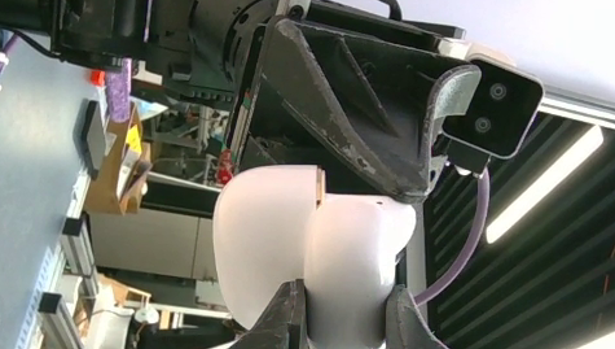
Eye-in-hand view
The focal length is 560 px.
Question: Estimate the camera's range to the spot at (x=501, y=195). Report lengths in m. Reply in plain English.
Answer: In camera coordinates, the spot at (x=501, y=195) has a depth of 3.809 m.

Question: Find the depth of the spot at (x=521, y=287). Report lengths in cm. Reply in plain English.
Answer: The z-distance from the camera to the spot at (x=521, y=287) is 334.0 cm.

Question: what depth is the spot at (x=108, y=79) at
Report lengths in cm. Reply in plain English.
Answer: The depth of the spot at (x=108, y=79) is 96.6 cm.

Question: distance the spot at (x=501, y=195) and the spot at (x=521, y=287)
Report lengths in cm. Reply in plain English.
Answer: Measured point to point, the spot at (x=501, y=195) and the spot at (x=521, y=287) are 72.5 cm apart.

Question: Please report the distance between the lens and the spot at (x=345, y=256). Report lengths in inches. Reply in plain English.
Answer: The camera sees the spot at (x=345, y=256) at a depth of 5.0 in.

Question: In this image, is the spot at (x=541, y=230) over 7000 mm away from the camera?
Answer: no

